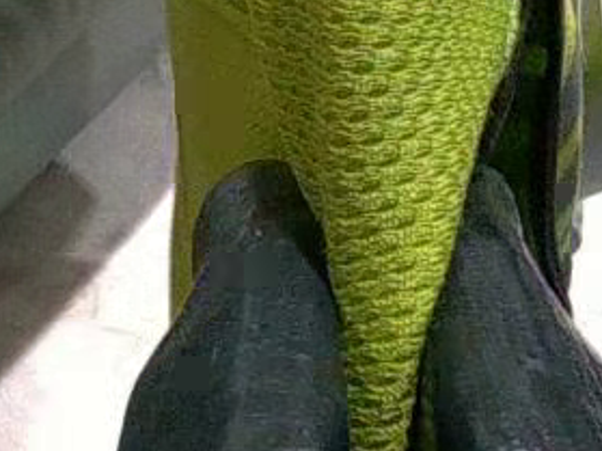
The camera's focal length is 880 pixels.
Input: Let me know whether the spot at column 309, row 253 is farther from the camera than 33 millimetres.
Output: yes
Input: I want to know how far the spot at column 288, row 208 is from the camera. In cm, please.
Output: Its depth is about 6.9 centimetres.
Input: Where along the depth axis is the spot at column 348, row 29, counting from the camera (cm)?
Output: Roughly 6.3 centimetres from the viewpoint.
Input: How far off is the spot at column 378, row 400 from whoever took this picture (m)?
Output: Its depth is about 0.067 metres.
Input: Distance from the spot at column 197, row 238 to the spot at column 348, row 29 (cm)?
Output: Approximately 2.2 centimetres.
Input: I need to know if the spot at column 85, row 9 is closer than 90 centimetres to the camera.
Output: yes
